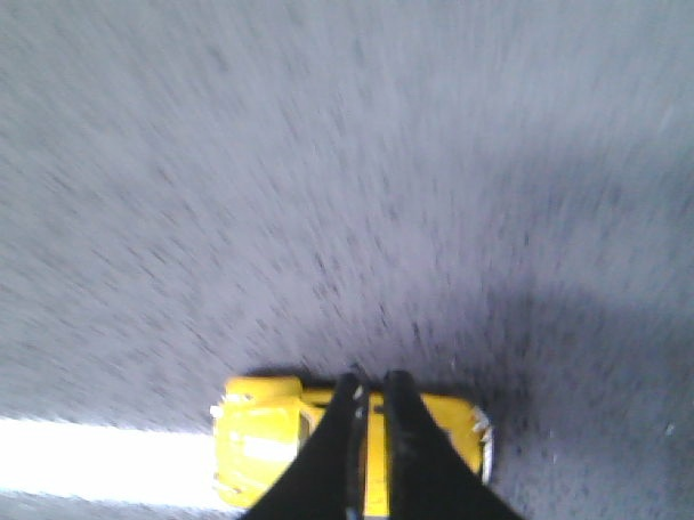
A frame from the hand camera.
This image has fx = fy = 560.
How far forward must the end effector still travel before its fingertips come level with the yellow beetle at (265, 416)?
0.076 m
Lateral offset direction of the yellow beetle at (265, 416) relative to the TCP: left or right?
left
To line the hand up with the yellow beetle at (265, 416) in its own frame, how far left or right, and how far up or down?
left 0.038 m and down 0.056 m
